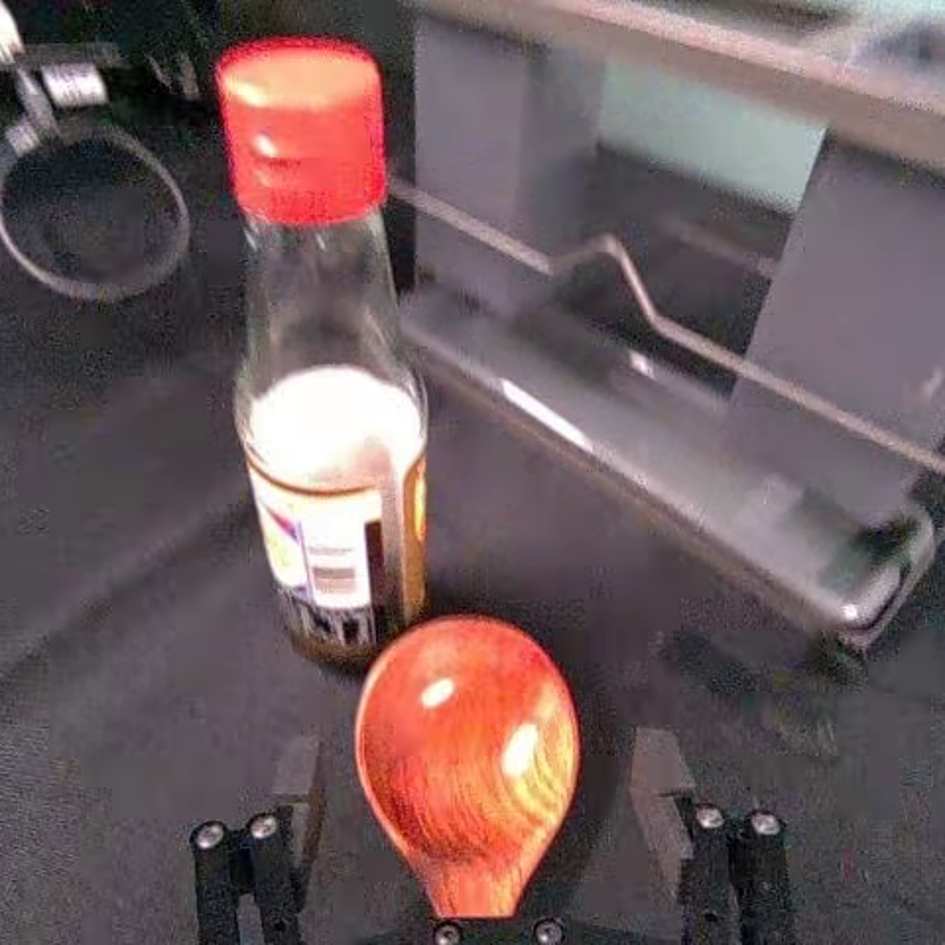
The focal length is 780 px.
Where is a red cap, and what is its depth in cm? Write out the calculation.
Pixel: (302, 103)
Opposite edges: (228, 135), (381, 126)
Apparent span = √((381 - 228)² + (135 - 126)²) = 153 px
True span ≈ 2.8 cm
Distance = focal length × true span / apparent span = 780 × 2.8 / 153 = 14.3 cm
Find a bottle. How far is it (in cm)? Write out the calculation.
Pixel: (329, 394)
Opposite edges: (245, 361), (399, 342)
Apparent span = √((399 - 245)² + (361 - 342)²) = 155 px
True span ≈ 3.6 cm
Distance = focal length × true span / apparent span = 780 × 3.6 / 155 = 18.1 cm
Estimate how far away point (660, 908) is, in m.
0.205
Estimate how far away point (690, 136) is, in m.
0.732
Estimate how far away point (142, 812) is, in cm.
22.1
